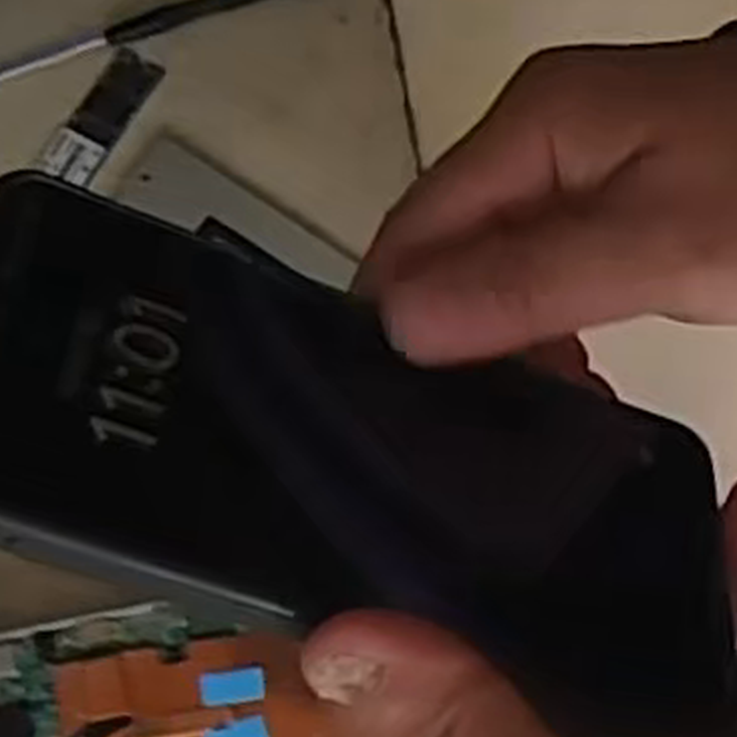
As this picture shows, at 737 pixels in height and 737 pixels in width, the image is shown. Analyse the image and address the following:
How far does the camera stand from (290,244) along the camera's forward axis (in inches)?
19.71

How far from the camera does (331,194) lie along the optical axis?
50.9 cm

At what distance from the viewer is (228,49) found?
52.6 cm

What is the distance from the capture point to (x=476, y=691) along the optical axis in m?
0.213

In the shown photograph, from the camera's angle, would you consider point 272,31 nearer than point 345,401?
No

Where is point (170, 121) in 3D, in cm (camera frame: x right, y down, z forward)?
(-7.7, -9.6, 51.4)

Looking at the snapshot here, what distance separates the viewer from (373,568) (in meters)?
0.235

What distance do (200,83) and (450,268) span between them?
0.937 feet

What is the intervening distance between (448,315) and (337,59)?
29.1 cm

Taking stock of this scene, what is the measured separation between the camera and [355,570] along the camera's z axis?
0.232 meters

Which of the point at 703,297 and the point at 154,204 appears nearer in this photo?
the point at 703,297

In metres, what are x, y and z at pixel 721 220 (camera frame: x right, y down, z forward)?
(0.066, -0.028, 0.246)

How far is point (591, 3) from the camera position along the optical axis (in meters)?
1.634

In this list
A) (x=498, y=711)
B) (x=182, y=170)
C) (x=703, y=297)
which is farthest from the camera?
(x=182, y=170)

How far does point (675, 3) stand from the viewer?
1.641 m

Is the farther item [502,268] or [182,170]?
[182,170]

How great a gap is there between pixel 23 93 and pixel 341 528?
34.1 centimetres

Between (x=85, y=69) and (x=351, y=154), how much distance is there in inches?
4.38

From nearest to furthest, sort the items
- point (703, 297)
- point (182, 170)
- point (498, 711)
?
point (498, 711) < point (703, 297) < point (182, 170)

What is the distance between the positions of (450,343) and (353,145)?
267 millimetres

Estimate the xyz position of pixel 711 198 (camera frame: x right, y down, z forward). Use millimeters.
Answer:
(64, -32, 246)

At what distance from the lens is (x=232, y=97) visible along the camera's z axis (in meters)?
0.520

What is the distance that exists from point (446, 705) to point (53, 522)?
0.070m
